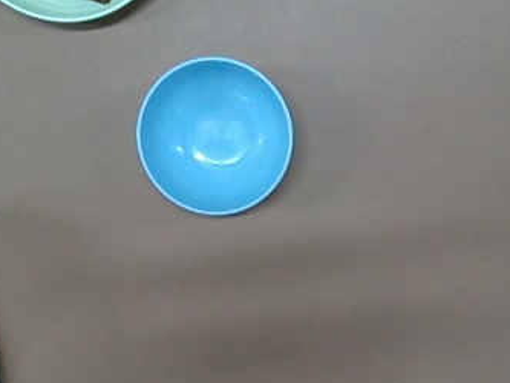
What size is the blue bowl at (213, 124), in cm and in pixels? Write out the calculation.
Actual size ~ 13.6 cm
Edge pixels: (214, 57), (214, 213)
Size in the image = 213 - 57 = 156 px
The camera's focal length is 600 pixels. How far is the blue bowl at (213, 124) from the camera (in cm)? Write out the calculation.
Distance from the camera = focal length * actual size / size in the image = 600 * 13.6 / 156 = 52.3 cm
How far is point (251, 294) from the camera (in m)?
0.598
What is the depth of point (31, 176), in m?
0.573
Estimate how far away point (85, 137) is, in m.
0.565
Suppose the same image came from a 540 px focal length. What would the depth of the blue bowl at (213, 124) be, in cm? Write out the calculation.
Distance from the camera = focal length * actual size / size in the image = 540 * 13.6 / 156 = 47.1 cm
